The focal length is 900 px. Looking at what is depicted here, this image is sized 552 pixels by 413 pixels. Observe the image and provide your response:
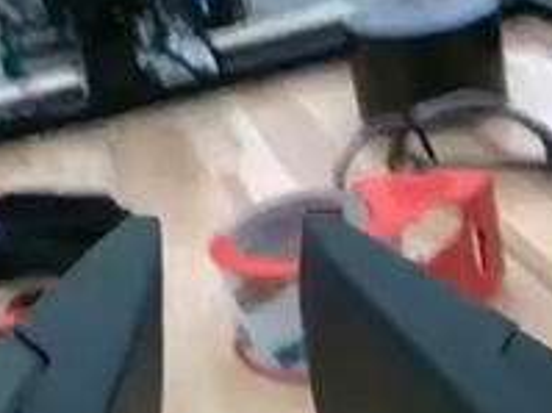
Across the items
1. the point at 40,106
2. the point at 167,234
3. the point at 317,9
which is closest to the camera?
the point at 167,234

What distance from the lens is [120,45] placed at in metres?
0.741

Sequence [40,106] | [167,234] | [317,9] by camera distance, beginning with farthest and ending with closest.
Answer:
1. [317,9]
2. [40,106]
3. [167,234]

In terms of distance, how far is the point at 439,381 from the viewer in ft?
0.240

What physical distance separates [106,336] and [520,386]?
32 mm

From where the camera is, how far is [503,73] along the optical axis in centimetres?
64.7

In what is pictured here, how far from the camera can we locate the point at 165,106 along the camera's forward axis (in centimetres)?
76.8

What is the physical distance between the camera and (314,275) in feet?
0.335

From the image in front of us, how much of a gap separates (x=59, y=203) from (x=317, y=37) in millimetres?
352

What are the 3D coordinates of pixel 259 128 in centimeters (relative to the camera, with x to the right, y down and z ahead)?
(-1.5, -6.0, 68.7)

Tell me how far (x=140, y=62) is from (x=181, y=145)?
0.117 m

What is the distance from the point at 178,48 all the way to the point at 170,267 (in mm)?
330

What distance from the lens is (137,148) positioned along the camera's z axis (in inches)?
27.30

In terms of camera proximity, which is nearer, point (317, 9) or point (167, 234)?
point (167, 234)

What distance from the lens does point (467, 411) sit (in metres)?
0.069

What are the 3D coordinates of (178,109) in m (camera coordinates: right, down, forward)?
(-0.084, -0.083, 0.754)

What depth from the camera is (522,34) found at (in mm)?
779

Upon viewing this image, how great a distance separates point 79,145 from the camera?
722 mm

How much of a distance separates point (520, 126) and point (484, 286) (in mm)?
207

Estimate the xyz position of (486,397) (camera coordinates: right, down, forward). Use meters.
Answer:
(0.015, 0.014, 0.070)

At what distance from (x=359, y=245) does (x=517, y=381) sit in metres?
0.031
